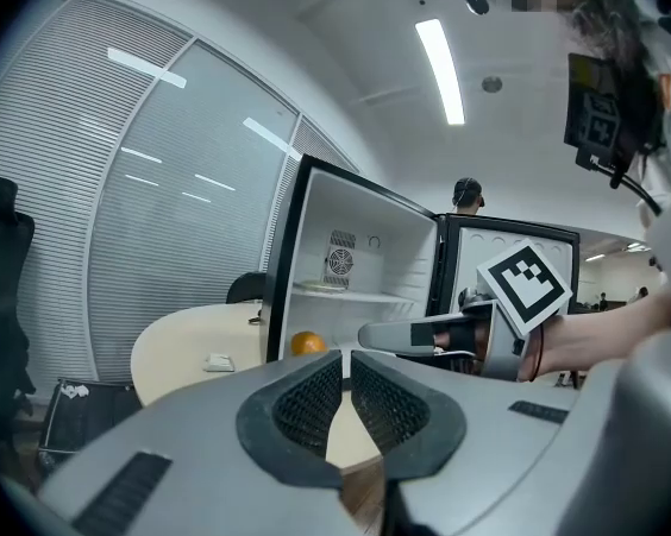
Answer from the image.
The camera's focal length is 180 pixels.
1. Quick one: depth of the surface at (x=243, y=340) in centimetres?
53.5 cm, roughly.
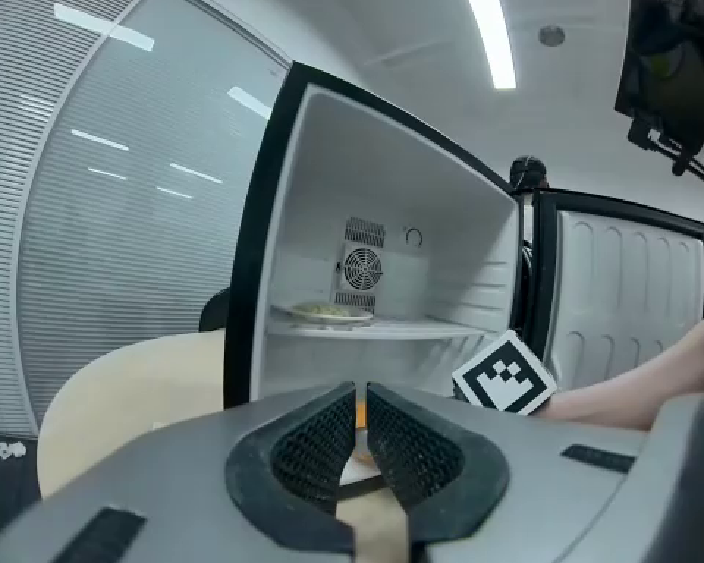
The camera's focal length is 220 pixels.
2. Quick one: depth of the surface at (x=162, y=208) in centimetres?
79.6 cm, roughly.
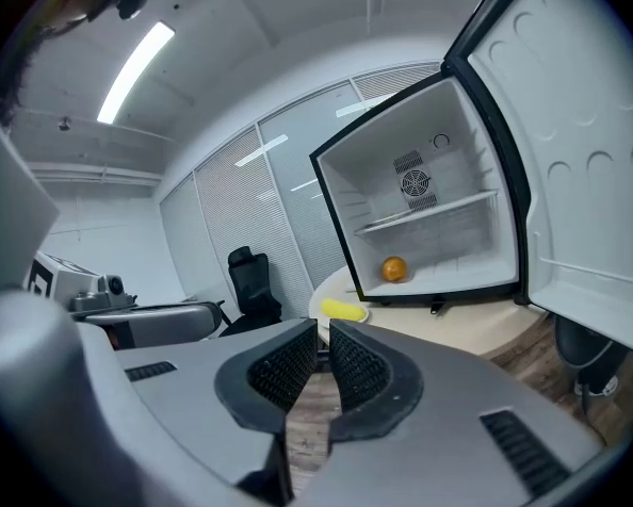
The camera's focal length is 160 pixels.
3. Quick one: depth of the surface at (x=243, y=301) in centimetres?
158.5 cm, roughly.
